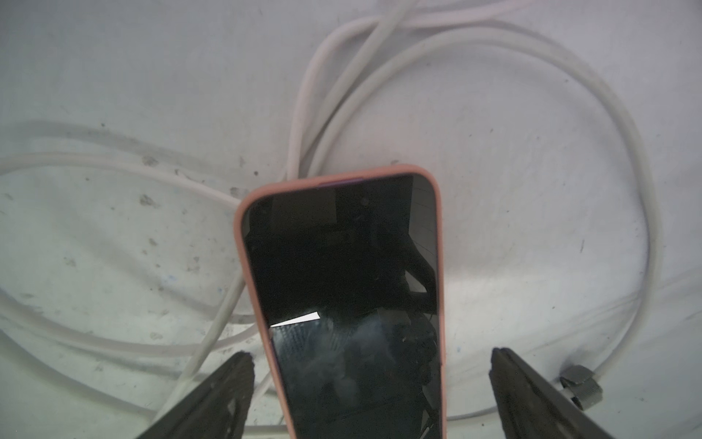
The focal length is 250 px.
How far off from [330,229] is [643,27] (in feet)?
0.454

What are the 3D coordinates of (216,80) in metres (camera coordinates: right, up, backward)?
(-0.050, 0.044, -0.083)

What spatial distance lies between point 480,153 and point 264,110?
0.278 feet

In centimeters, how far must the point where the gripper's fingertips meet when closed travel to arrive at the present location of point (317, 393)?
2.4

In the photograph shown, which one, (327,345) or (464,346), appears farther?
(464,346)

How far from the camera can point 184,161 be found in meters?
0.089

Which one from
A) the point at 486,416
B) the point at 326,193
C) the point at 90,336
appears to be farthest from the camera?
the point at 486,416

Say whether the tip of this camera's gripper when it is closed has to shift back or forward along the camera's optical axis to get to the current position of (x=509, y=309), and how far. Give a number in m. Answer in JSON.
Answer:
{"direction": "forward", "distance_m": 0.032}

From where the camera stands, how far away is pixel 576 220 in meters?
0.116

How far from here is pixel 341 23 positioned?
8.2 cm

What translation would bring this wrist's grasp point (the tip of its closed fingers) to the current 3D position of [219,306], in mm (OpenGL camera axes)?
(-63, 15, -12)

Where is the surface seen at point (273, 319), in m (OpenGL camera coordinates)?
(-0.033, -0.034, -0.090)

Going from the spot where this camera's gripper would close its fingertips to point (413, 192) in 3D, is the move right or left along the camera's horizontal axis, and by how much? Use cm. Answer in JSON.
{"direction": "right", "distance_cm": 1.8}

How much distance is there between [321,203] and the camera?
84 mm

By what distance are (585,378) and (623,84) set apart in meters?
0.145

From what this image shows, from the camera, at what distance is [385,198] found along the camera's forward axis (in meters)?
0.087

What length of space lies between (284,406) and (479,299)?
0.099 m

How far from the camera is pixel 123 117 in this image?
0.083 meters

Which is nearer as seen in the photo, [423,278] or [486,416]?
[423,278]

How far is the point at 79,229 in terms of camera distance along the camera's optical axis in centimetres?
9.1

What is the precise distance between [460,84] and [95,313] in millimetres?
169

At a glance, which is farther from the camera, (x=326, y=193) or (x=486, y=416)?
(x=486, y=416)

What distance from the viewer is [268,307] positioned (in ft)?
0.290

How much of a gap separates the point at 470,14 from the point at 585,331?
6.41 inches

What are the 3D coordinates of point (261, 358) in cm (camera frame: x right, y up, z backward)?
(-4.9, -6.2, -11.8)

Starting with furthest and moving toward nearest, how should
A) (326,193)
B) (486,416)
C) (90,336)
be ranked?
1. (486,416)
2. (90,336)
3. (326,193)

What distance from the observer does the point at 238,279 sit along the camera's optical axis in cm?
10.4
